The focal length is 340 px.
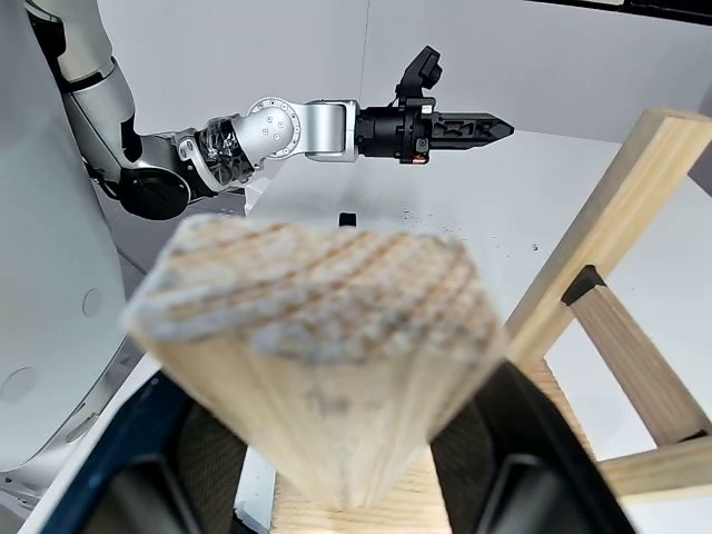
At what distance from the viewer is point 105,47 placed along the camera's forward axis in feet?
0.961

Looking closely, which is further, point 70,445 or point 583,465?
point 70,445

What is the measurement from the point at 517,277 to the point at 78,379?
45.6 cm

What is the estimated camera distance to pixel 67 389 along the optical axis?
9.68 inches

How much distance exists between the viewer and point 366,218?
506 millimetres

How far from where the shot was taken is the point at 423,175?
1.981 feet

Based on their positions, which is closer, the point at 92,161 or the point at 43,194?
the point at 43,194

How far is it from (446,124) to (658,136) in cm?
19.9

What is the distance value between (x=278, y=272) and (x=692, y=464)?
0.202 metres

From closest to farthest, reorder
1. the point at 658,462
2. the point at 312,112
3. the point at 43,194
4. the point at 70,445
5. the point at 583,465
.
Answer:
the point at 583,465, the point at 658,462, the point at 43,194, the point at 70,445, the point at 312,112

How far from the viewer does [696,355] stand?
34.7 centimetres

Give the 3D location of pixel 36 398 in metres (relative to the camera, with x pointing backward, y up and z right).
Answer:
(-0.224, -0.075, -0.208)

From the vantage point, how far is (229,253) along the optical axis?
0.064 meters

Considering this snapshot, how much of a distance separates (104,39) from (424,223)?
1.333ft

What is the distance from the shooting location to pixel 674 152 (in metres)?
0.180

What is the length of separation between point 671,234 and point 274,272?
0.668 meters

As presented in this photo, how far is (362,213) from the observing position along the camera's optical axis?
0.515 m

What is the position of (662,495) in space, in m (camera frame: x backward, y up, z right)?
(-0.164, -0.103, 0.156)

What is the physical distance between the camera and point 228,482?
77mm

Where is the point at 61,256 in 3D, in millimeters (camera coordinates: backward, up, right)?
(-222, 20, -188)

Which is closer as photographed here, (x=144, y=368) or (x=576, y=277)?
(x=576, y=277)

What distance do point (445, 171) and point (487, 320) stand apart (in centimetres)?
61.2

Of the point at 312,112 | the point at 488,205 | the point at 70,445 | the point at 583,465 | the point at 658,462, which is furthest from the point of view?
the point at 488,205
